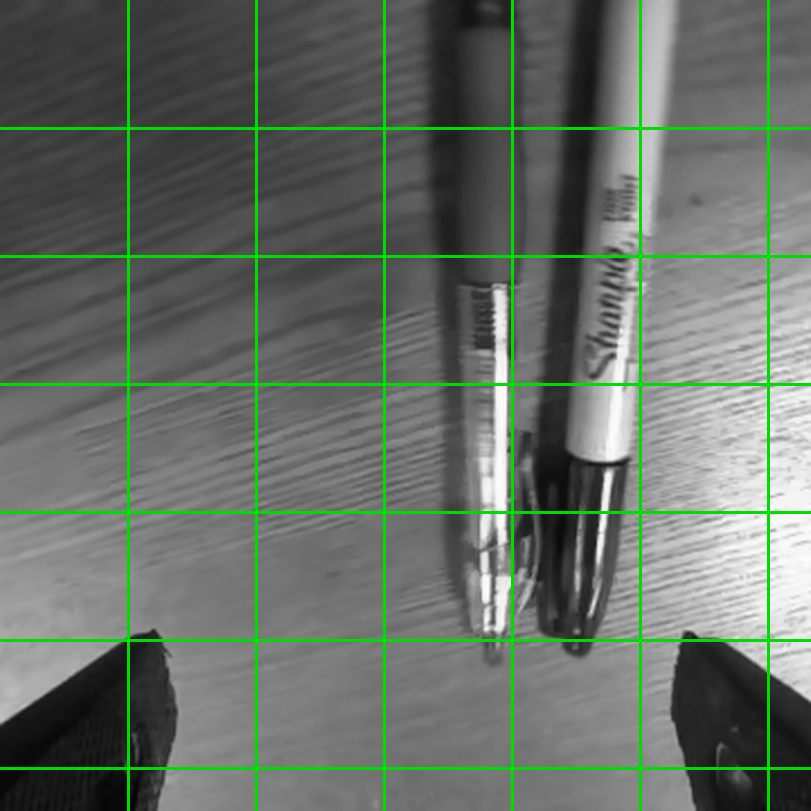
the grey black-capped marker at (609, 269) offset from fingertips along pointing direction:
56mm
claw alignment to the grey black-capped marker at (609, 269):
Right 32mm and up 39mm
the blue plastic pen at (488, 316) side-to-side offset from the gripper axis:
Right 11mm
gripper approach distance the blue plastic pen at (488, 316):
58mm
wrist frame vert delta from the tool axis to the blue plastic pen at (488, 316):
Up 29mm
